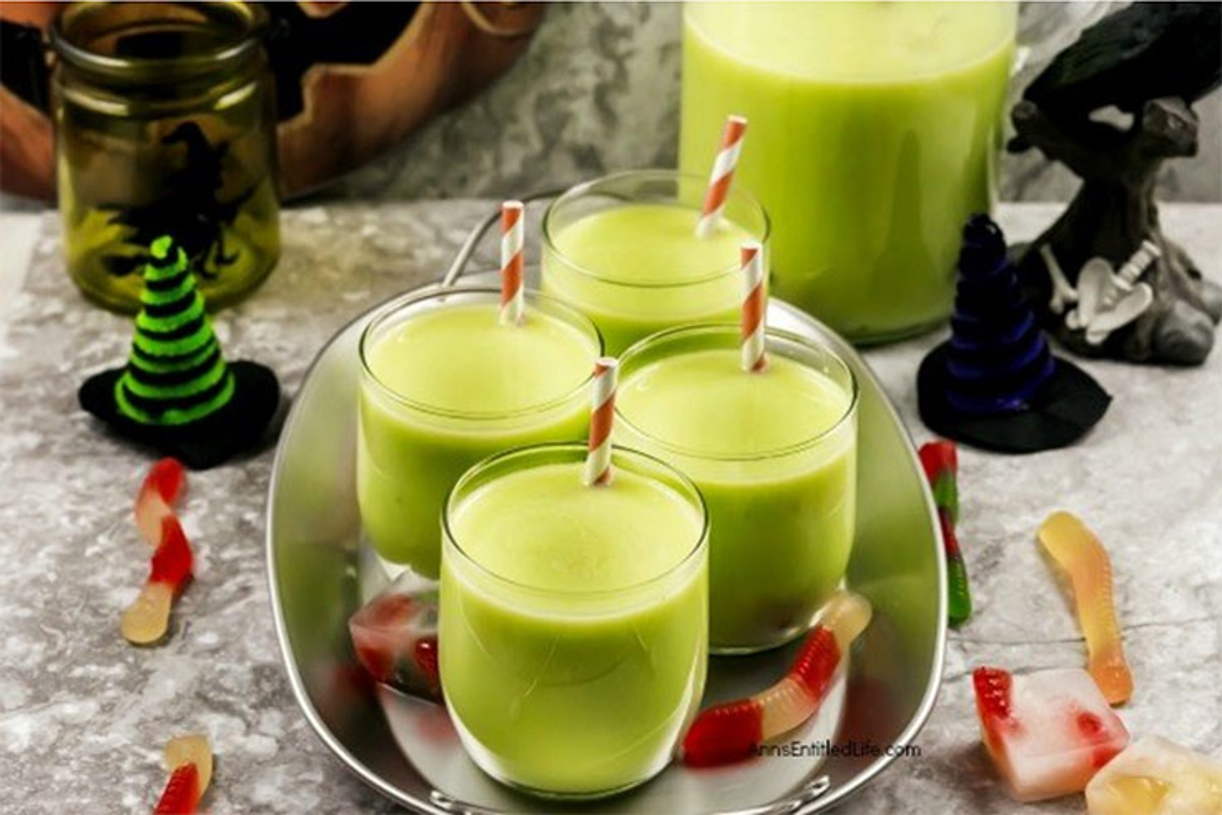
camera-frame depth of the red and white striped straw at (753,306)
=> 1.074m
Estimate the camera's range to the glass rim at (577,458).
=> 1.019m
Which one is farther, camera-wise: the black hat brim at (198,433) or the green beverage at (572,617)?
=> the black hat brim
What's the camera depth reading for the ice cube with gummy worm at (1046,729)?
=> 1.026m
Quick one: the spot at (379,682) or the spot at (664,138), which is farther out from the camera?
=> the spot at (664,138)
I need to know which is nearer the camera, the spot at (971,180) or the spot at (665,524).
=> the spot at (665,524)
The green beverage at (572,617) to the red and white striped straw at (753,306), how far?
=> 0.159m
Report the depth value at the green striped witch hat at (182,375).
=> 1.182m
